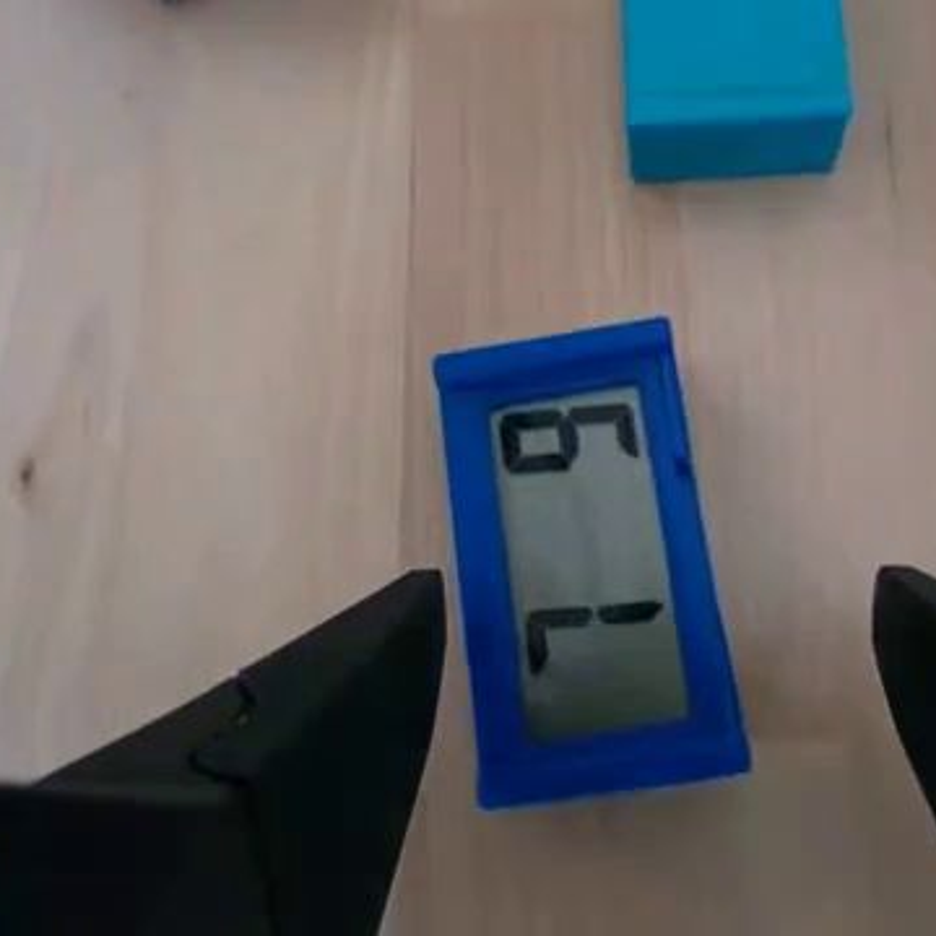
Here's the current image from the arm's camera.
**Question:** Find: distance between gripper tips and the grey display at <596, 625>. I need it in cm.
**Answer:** 1.1 centimetres in a straight line.

